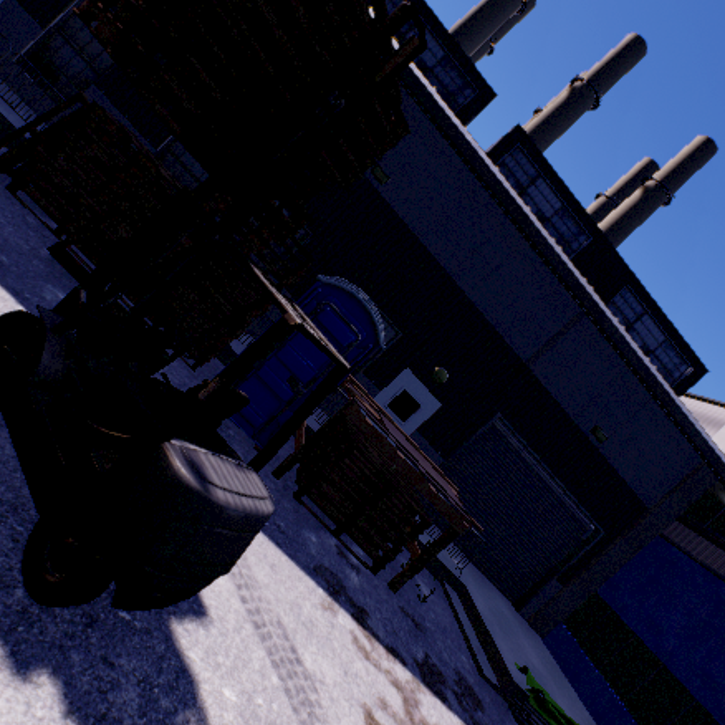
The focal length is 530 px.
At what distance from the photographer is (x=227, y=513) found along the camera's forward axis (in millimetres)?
3235

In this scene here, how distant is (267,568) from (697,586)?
1317 cm

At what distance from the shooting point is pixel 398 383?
47.8ft

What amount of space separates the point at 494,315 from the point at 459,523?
728 cm

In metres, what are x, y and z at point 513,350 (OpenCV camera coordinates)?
(4.23, -0.34, 14.62)

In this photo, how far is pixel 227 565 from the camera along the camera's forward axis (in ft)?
11.6

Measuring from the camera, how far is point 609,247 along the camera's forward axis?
17.5 m

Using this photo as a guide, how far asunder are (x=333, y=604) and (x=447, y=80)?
15772 millimetres

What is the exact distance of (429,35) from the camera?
16330mm

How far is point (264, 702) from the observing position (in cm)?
409

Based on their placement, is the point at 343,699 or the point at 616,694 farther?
the point at 616,694

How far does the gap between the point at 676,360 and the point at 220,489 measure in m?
19.4

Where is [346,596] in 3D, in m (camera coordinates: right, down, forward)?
(-0.20, 3.12, 7.03)

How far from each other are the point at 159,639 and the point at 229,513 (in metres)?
1.27

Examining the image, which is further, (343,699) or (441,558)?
(441,558)

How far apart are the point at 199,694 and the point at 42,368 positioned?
8.28 feet

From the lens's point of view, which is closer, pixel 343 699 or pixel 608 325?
pixel 343 699

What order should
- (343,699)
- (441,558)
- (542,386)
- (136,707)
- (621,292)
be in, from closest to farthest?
(136,707), (343,699), (441,558), (542,386), (621,292)

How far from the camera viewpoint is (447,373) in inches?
573

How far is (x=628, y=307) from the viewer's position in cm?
1805

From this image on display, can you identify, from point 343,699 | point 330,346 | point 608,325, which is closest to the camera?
point 330,346

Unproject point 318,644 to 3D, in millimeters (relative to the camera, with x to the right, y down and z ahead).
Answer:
(-445, 2918, 5458)

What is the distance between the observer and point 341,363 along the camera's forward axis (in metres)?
3.86
